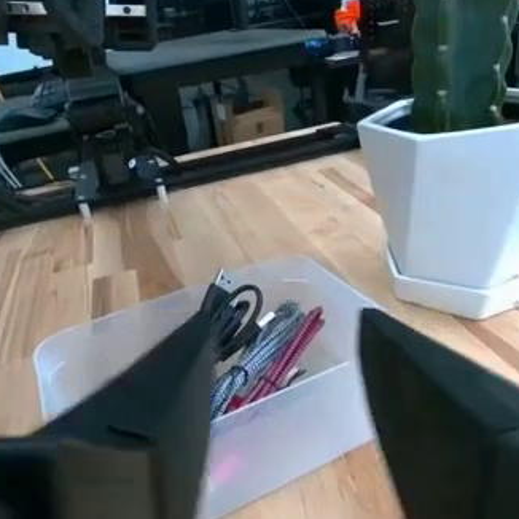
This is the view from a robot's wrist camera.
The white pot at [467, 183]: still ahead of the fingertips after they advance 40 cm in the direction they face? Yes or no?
no
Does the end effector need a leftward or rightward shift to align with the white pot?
right
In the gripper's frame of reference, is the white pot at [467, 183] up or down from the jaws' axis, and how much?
2.8 cm down
